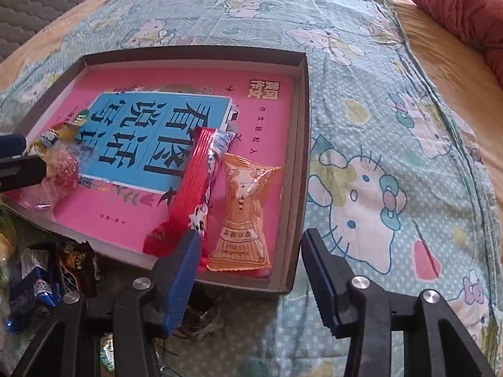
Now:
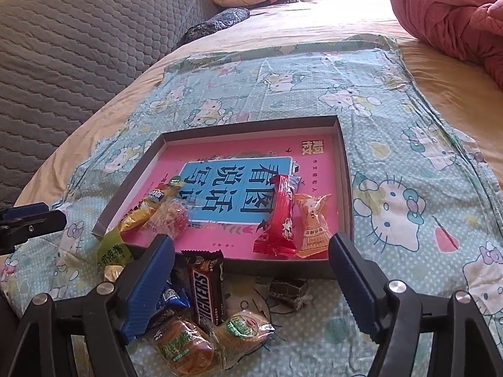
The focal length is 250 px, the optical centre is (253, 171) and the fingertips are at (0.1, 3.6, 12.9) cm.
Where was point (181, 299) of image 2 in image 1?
[52, 298]
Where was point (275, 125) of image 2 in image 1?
[220, 53]
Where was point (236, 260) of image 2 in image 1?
[113, 260]
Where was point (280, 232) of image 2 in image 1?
[184, 221]
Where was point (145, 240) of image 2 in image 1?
[27, 203]
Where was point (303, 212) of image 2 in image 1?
[229, 191]
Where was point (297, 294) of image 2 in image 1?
[197, 325]
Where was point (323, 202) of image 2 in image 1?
[263, 180]
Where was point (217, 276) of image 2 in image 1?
[91, 274]
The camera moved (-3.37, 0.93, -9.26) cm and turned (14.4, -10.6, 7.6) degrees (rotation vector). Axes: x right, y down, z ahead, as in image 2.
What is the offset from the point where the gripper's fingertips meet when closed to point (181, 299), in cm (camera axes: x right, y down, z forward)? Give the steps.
Match in image 1: (52, 298)
Lens distortion: too large to triangulate
Depth ≈ 19.5 cm
Right of the camera ≈ -6.4 cm
Down from the camera ≈ 11.5 cm
From the fingertips = (right, down, depth) − fingertips = (-6.4, 11.5, 19.5) − (0.1, 3.6, 12.9) = (-6.5, 7.9, 6.6) cm
Between the fingers? no
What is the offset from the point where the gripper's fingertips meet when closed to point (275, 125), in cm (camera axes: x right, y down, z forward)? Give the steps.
Match in image 1: (220, 53)
Lens distortion: too large to triangulate
Depth ≈ 36.8 cm
Right of the camera = (x − centre x) × depth / focal length = (275 − 253) × 36.8 / 250 = 3.2 cm
Down from the camera = (y − centre y) × depth / focal length = (125 − 171) × 36.8 / 250 = -6.8 cm
From the fingertips = (right, down, depth) − fingertips = (3.2, -6.8, 36.8) − (0.1, 3.6, 12.9) = (3.1, -10.4, 23.9) cm
Between the fingers? no
